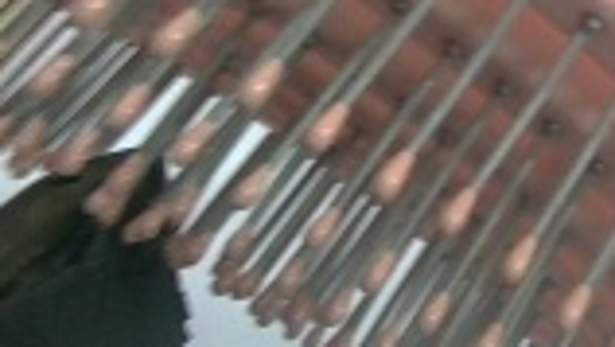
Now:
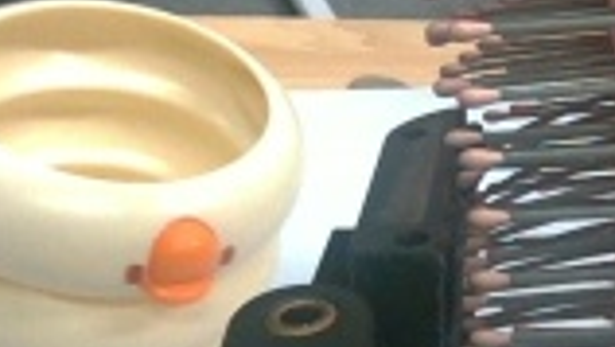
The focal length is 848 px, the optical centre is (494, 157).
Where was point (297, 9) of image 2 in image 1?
out of view
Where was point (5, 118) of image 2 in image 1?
out of view
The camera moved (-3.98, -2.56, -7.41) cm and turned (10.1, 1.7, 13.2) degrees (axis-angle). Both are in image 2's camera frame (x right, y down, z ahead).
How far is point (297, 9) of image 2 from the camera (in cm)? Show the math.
Same point in image 1: out of view, so can't triangulate
Depth by eye: about 168.9 cm
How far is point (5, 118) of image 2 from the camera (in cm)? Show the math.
Same point in image 1: out of view, so can't triangulate
Depth by eye: about 24.2 cm
